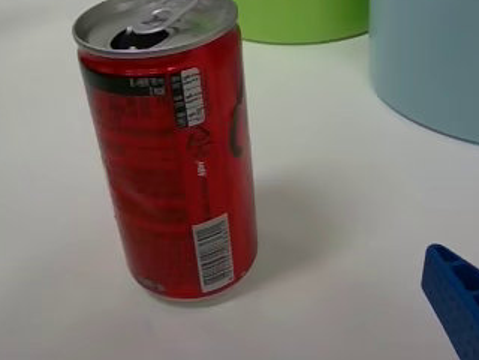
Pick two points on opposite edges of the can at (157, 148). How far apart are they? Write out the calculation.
Actual size ≈ 4.9 cm
Edges: (101, 160), (248, 129)
Size in the image = √((248 − 101)² + (160 − 129)²) = 150 px
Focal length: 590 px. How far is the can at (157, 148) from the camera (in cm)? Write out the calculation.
Distance = focal length × actual size ÷ size in the image = 590 × 4.9 ÷ 150 = 19.3 cm
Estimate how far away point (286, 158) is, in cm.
28.9
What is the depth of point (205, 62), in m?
0.169
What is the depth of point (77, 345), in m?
0.205
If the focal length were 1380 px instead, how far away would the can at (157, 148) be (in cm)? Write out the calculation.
Distance = focal length × actual size ÷ size in the image = 1380 × 4.9 ÷ 150 = 45.1 cm
